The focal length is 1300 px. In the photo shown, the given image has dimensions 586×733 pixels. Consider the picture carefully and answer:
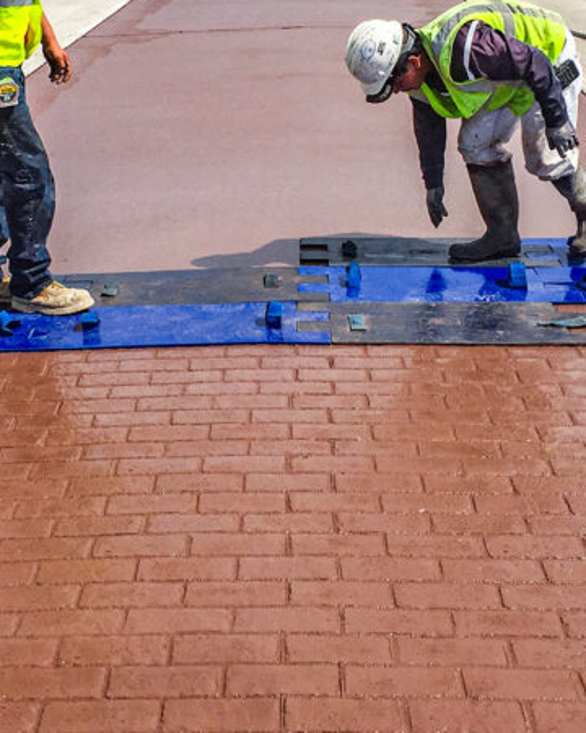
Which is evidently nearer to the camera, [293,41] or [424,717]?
[424,717]

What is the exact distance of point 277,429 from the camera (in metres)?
4.63

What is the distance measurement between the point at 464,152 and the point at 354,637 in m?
3.13

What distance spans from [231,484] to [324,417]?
0.60 m

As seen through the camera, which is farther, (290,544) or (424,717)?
(290,544)

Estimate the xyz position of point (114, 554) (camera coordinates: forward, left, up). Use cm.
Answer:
(386, 52, -55)

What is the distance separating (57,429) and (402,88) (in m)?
2.10

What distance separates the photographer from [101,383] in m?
5.05

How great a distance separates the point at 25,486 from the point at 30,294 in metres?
1.63

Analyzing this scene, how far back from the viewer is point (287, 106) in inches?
392

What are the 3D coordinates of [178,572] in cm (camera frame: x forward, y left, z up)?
(376, 33, -58)

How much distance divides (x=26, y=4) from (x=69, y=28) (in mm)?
9934

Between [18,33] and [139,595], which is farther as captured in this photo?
[18,33]

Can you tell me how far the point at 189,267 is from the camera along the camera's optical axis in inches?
251

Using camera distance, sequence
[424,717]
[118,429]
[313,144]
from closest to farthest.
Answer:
1. [424,717]
2. [118,429]
3. [313,144]

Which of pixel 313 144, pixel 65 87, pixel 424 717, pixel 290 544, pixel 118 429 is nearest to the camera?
pixel 424 717

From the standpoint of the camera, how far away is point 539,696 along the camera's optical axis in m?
3.25

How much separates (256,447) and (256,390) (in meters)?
0.50

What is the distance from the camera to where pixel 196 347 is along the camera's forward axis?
211 inches

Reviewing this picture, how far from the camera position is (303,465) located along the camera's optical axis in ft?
14.3

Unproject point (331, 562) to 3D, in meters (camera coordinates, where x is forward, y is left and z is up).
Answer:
(3.80, -0.11, -0.56)

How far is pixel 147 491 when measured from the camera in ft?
13.8

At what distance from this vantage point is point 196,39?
44.4 ft
